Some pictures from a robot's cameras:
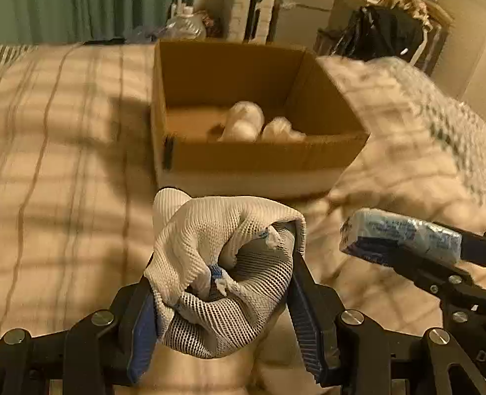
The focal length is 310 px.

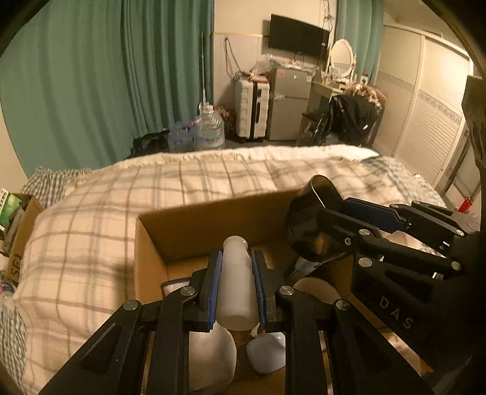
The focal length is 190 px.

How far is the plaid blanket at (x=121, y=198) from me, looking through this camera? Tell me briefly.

25.1 cm, roughly.

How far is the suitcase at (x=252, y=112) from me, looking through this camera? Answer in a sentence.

I'd estimate 164.8 cm.

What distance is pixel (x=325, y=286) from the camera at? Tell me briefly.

Somewhere near 20.2 cm.

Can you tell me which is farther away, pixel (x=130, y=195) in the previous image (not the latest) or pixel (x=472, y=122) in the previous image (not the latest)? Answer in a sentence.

Pixel (x=472, y=122) in the previous image (not the latest) is further.

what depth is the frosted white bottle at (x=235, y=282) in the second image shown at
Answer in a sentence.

I'd estimate 9.0 cm.

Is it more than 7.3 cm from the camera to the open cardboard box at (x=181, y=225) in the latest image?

Yes.

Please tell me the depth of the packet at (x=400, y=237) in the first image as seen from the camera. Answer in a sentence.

The depth is 16.1 cm.

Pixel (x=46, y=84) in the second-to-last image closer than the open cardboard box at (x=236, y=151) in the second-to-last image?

No.

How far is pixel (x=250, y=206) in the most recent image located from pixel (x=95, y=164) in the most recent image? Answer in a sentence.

That's roughly 130.5 cm.

